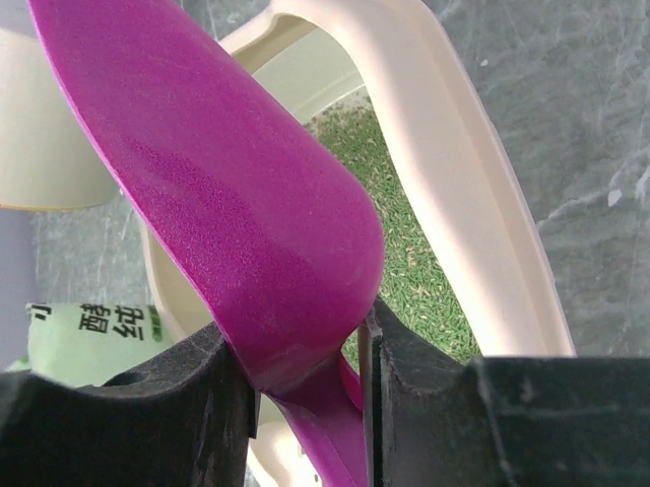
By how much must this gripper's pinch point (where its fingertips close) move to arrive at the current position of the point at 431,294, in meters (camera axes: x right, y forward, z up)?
(0.088, 0.202, -0.023)

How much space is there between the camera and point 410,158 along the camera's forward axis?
0.680 ft

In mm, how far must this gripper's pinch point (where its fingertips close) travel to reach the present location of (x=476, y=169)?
112

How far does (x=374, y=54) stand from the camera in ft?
0.713

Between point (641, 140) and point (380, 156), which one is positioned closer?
point (641, 140)

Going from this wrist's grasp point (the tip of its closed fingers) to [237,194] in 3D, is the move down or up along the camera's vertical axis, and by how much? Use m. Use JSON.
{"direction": "up", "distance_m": 0.028}

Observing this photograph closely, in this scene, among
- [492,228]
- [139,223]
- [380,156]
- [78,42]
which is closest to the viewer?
[78,42]

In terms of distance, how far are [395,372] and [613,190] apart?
0.280 meters

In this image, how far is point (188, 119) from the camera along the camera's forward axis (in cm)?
8.6

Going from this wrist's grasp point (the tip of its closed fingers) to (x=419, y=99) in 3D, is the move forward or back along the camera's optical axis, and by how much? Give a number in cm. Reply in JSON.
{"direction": "forward", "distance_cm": 6.4}

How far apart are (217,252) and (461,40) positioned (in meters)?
0.319

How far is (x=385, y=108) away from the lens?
0.711 feet

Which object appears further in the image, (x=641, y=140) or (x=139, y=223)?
(x=139, y=223)

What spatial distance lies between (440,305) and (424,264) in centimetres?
3.5

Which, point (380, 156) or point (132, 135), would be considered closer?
point (132, 135)

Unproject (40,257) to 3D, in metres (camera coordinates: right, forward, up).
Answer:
(-0.516, 0.803, -0.025)

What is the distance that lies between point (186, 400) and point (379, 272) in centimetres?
5.3

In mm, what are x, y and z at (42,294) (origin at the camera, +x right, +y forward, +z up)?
(-515, 807, -93)

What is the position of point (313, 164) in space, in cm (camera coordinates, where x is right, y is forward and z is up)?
(-0.3, 9.7, 1.7)

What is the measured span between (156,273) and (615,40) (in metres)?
0.352

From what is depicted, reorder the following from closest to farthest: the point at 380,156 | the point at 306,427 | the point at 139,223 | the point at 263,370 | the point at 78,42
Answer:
the point at 78,42 → the point at 263,370 → the point at 306,427 → the point at 380,156 → the point at 139,223

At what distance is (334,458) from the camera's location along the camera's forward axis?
127mm

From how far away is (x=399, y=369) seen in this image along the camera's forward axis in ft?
0.251

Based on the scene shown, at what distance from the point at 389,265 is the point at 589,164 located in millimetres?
165

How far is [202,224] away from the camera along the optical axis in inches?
3.43

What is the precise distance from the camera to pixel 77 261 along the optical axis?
72.0 cm

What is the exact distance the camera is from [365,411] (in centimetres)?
12.4
